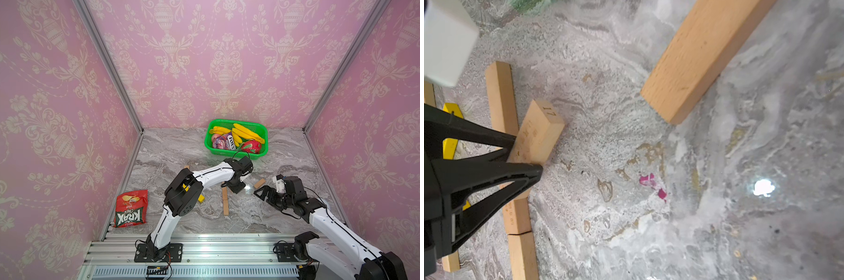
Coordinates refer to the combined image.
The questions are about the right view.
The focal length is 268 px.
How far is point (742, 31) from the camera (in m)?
0.114
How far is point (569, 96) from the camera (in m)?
0.203
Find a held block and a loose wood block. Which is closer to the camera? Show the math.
Held block: at (541, 125), depth: about 18.2 cm
Loose wood block: at (721, 26), depth: about 11.5 cm
Compare the depths: 11.5 < 18.2
Closer to the camera: loose wood block
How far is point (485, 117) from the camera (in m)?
0.298
